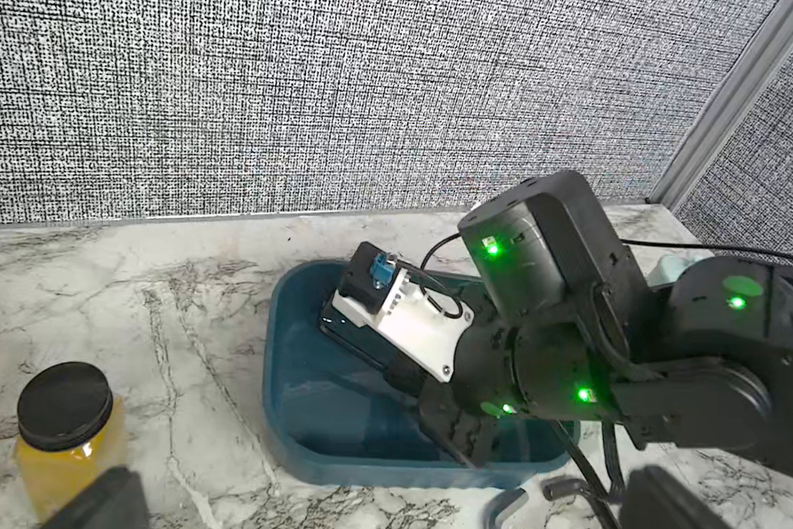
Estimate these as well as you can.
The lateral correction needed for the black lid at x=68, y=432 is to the left.
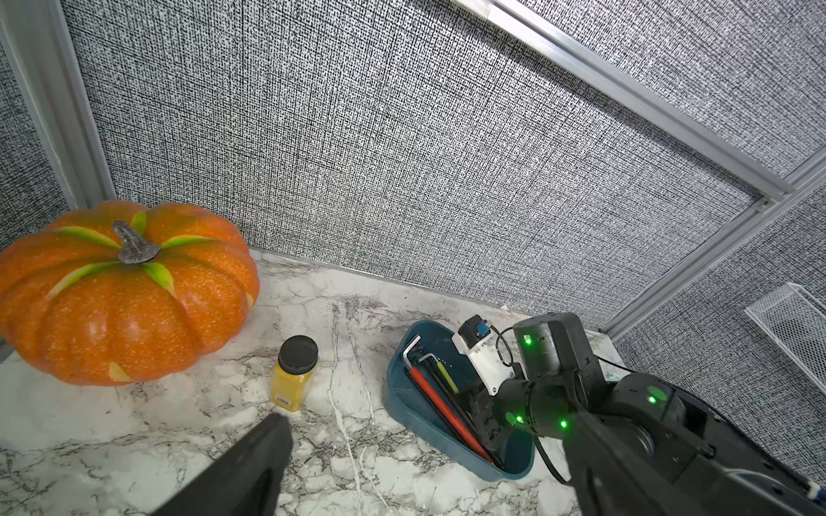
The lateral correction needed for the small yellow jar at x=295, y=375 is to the left.
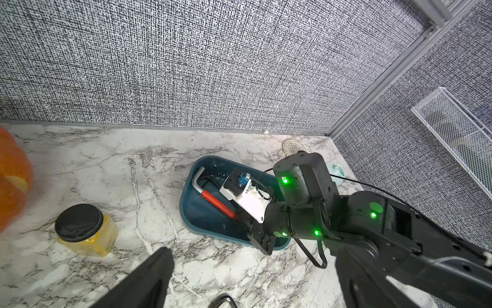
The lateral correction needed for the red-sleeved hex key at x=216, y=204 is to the left.
